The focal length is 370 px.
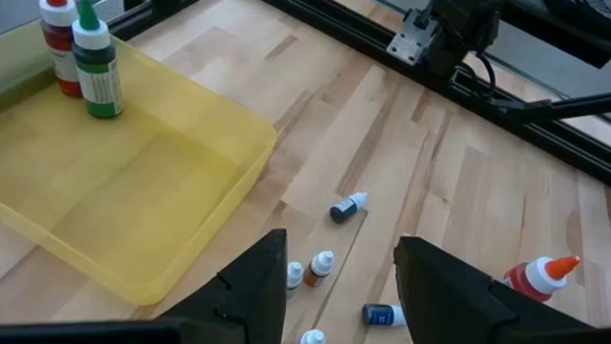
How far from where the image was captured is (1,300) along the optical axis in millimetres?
268

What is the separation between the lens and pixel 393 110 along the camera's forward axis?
527 millimetres

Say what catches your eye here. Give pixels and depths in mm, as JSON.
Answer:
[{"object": "green-capped bottle", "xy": [96, 61], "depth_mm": 336}, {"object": "red-capped bottle", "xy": [59, 29], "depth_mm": 334}]

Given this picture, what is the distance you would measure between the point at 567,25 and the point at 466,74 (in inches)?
13.60

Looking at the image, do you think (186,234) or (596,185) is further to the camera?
(596,185)

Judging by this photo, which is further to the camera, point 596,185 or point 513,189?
point 596,185

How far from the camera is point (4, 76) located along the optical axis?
13.94 inches

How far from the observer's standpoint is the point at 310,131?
0.459m

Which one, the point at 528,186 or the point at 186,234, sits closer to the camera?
the point at 186,234

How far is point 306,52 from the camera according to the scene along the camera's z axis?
1.833ft

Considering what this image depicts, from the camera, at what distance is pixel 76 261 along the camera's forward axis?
278mm

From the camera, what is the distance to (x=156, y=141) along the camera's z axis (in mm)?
389

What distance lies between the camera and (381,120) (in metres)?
0.507

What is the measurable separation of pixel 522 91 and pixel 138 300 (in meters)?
0.669

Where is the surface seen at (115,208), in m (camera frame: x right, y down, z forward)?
(-0.169, 0.032, 0.333)

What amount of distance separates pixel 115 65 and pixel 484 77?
1.829 ft

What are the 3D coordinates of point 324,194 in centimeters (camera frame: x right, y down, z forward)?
(2.1, 2.5, 40.5)
